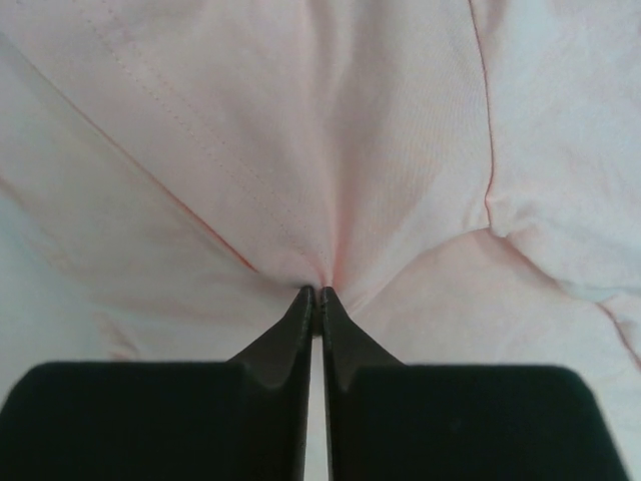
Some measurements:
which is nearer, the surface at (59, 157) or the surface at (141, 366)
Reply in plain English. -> I'd say the surface at (141, 366).
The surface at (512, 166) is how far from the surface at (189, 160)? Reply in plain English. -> Around 13.7 cm.
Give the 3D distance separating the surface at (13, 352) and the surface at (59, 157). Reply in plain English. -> It comes to 10.6 cm.
